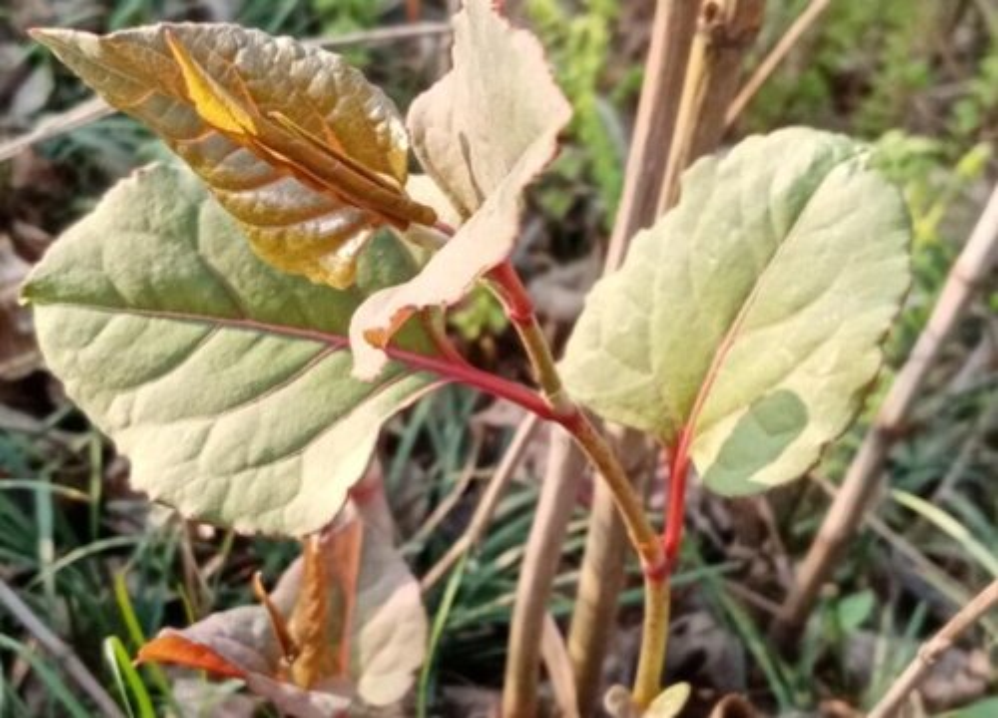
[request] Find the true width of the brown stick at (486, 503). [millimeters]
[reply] approximately 4 millimeters
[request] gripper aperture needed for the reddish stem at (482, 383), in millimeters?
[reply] approximately 3 millimeters
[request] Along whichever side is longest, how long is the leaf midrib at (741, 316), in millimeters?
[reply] approximately 61 millimeters
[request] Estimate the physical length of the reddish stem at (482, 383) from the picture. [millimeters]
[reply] approximately 35 millimeters
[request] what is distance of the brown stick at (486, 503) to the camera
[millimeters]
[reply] approximately 580 millimeters
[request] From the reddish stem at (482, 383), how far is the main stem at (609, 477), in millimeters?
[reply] approximately 28 millimeters
